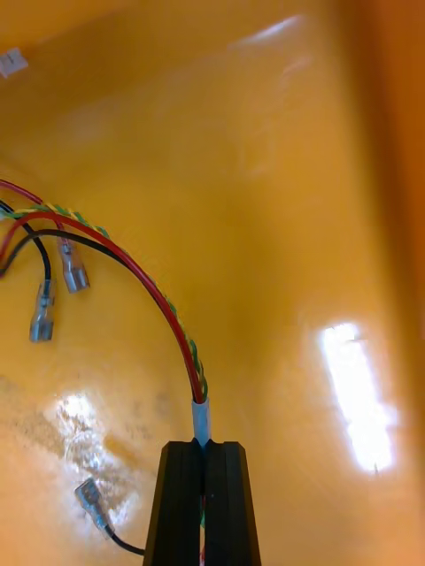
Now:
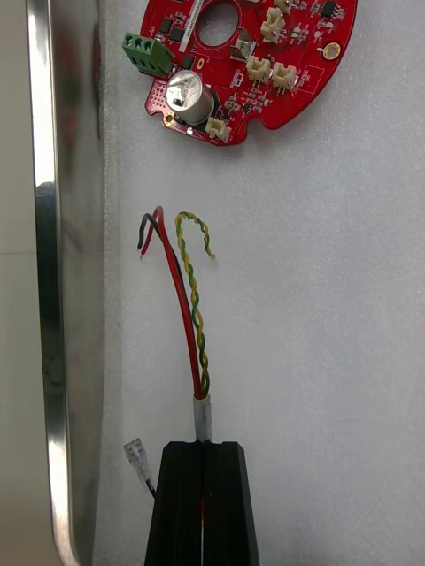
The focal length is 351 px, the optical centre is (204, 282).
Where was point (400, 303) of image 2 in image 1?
out of view
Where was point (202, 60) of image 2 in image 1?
out of view
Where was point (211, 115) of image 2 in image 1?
out of view
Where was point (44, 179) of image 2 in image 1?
out of view
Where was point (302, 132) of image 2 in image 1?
out of view
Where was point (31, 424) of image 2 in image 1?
out of view
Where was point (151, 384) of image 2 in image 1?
out of view
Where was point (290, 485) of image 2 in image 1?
out of view
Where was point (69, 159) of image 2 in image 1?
out of view
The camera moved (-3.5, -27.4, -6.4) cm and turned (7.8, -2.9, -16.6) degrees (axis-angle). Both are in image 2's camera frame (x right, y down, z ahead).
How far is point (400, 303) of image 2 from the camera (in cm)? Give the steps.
In image 1: out of view, so can't triangulate
Estimated depth ≈ 14.5 cm
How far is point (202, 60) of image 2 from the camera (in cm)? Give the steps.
In image 1: out of view, so can't triangulate
Estimated depth ≈ 14.6 cm
